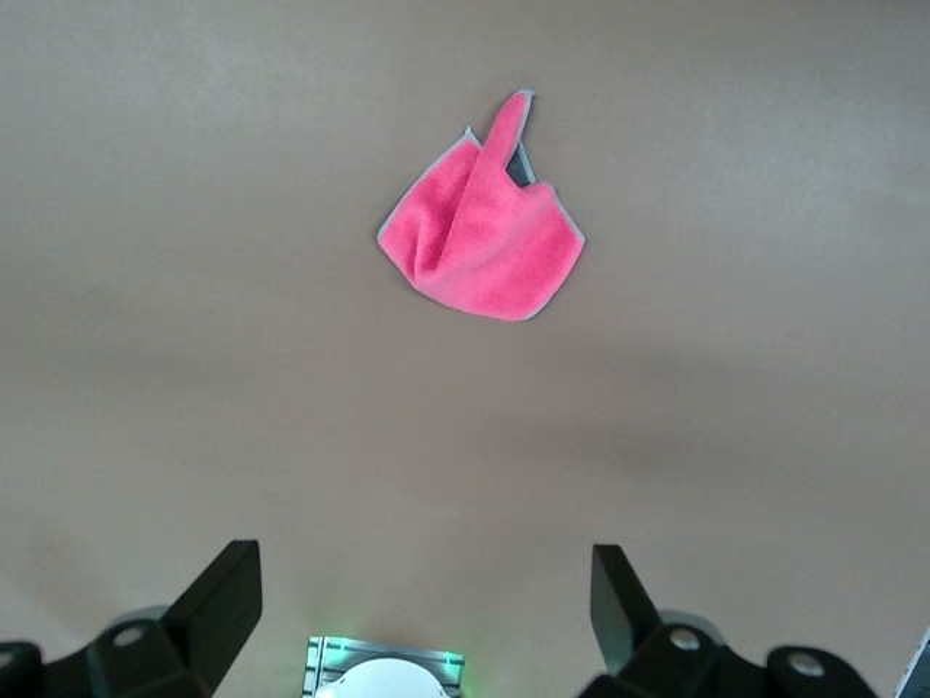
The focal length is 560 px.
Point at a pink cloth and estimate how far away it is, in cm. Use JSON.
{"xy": [488, 246], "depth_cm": 52.8}
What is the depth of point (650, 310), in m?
0.584
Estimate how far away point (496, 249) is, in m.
0.536
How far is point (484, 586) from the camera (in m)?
0.675
